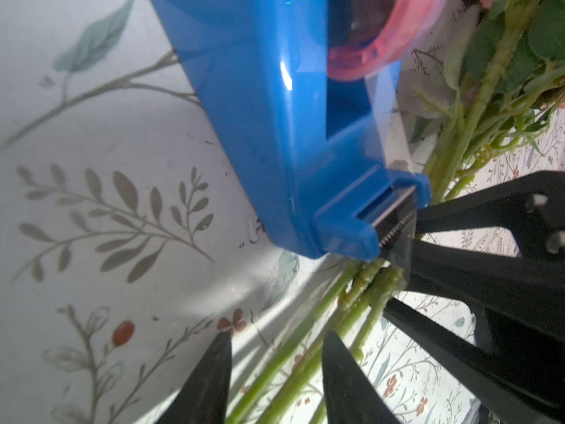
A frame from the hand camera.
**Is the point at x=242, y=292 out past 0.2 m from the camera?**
no

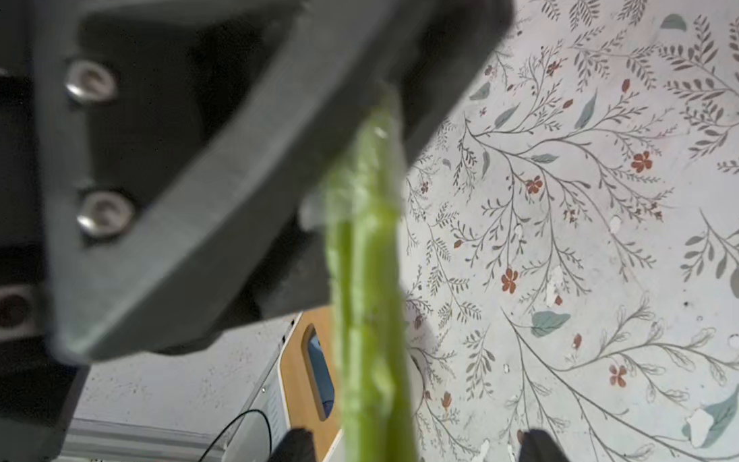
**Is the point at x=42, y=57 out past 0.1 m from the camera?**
no

